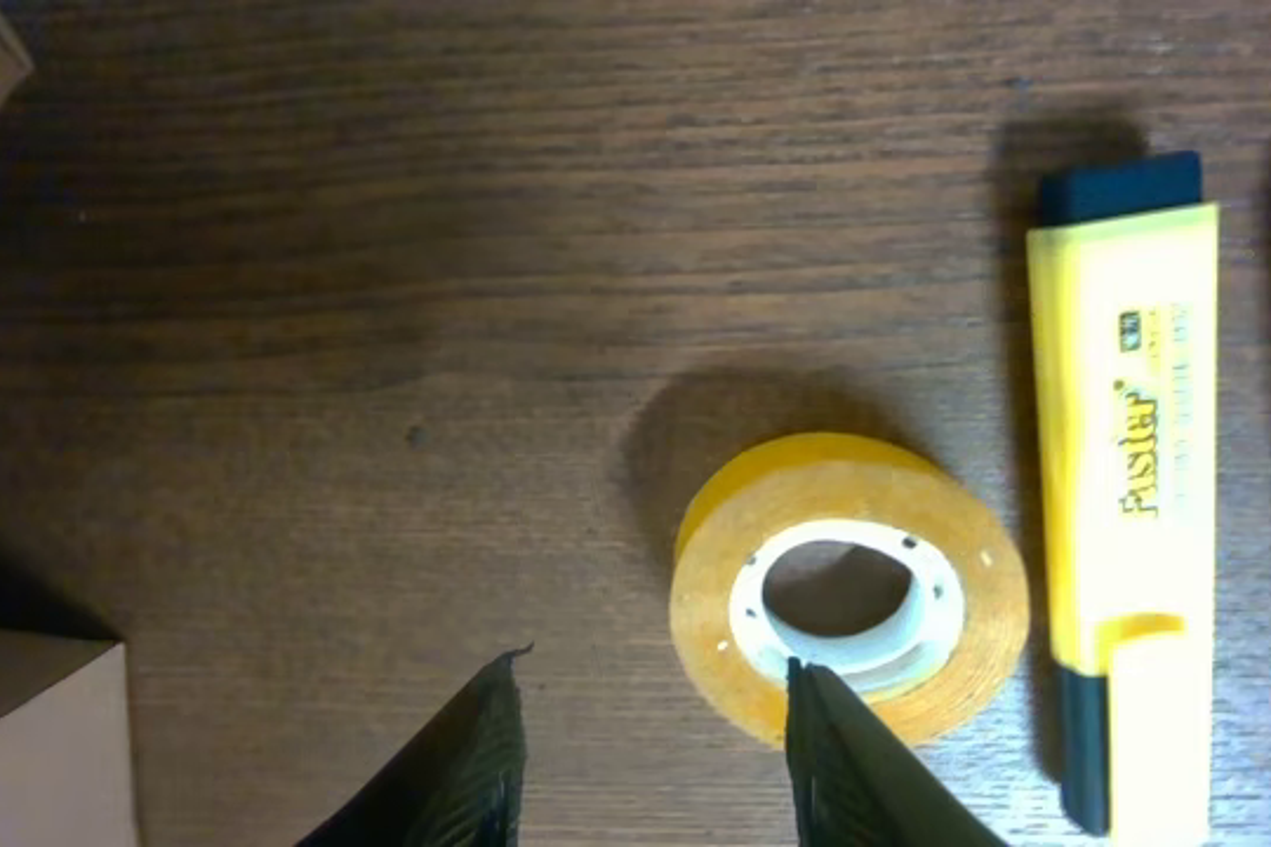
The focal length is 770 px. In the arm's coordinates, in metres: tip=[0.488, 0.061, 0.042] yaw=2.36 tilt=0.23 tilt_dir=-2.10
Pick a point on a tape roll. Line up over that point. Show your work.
Tape roll: pixel (855, 598)
Where the gripper would land: (671, 588)
Error right in the image ≈ 0.034 m
Error up in the image ≈ -0.009 m
Image right, in the arm's axes = (cos(yaw), sin(yaw)) = (cos(2.36), sin(2.36)) = (-0.710, 0.704)
Image up, in the arm's axes = (-sin(yaw), cos(yaw)) = (-0.704, -0.710)
Move = error right × image right + error up × image up = 0.034 × (-0.710, 0.704) + (-0.009) × (-0.704, -0.710) = (-0.018, 0.030) m
Target = tip + move = (0.488, 0.061) + (-0.018, 0.030) = (0.470, 0.091) m
Length of the move = √((-0.018)² + 0.030²) = 0.035 m
Lined up before the move (within 0.02 m)? 0.035 ≥ 0.02, so no
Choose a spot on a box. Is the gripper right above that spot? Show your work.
Box: pixel (8, 730)
Where the gripper would land: (671, 588)
Error right in the image ≈ -0.110 m
Error up in the image ≈ -0.024 m
Image right, in the arm's axes = (cos(yaw), sin(yaw)) = (cos(2.36), sin(2.36)) = (-0.710, 0.704)
Image up, in the arm's axes = (-sin(yaw), cos(yaw)) = (-0.704, -0.710)
Move = error right × image right + error up × image up = -0.110 × (-0.710, 0.704) + (-0.024) × (-0.704, -0.710) = (0.095, -0.060) m
Target = tip + move = (0.488, 0.061) + (0.095, -0.060) = (0.583, 0.001) m
Length of the move = √(0.095² + (-0.060)²) = 0.112 m
Lined up (within 0.02 m)? 0.112 ≥ 0.02, so no
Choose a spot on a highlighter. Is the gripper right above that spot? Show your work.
Highlighter: pixel (1126, 474)
Where the gripper would land: (671, 588)
Error right in the image ≈ 0.072 m
Error up in the image ≈ 0.021 m
Image right, in the arm's axes = (cos(yaw), sin(yaw)) = (cos(2.36), sin(2.36)) = (-0.710, 0.704)
Image up, in the arm's axes = (-sin(yaw), cos(yaw)) = (-0.704, -0.710)
Move = error right × image right + error up × image up = 0.072 × (-0.710, 0.704) + 0.021 × (-0.704, -0.710) = (-0.066, 0.036) m
Target = tip + move = (0.488, 0.061) + (-0.066, 0.036) = (0.422, 0.097) m
Length of the move = √((-0.066)² + 0.036²) = 0.075 m
Lined up (within 0.02 m)? 0.075 ≥ 0.02, so no
